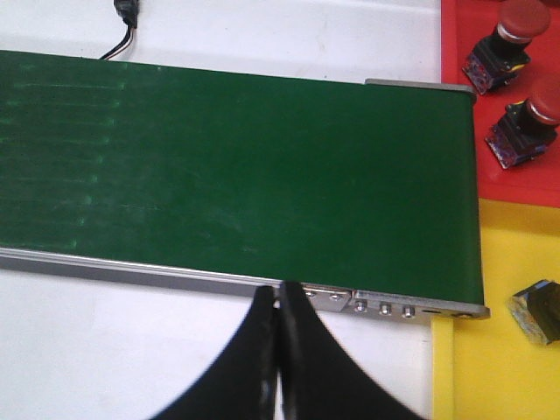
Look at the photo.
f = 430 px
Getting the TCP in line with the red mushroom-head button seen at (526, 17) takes 17.9 cm right and 8.4 cm up.
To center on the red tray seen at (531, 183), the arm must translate right.
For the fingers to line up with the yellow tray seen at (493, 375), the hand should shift 14.3 cm right.
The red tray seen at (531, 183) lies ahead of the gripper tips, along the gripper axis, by 23.5 cm.
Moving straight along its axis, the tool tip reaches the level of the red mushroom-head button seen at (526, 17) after 24.9 cm.
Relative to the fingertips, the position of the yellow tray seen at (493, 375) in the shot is lower.
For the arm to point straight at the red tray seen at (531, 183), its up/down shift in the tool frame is 3.9 cm down.
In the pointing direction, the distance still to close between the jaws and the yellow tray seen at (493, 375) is 13.9 cm.
